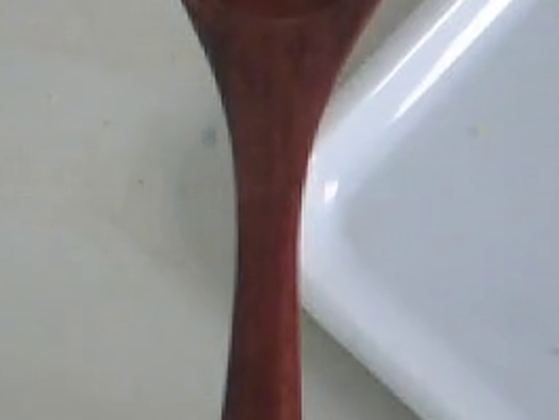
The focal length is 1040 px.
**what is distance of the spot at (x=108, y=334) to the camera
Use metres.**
That's 0.264 m.

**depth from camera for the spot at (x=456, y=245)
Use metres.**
The depth is 0.263 m.

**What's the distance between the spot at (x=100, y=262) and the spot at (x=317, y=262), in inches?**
Close to 2.2 in.

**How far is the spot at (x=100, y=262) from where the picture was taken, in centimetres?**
Depth: 26.9 cm.

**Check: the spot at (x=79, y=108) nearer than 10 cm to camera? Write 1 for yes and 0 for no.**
0

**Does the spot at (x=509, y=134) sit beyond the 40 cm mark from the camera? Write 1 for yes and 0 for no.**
0

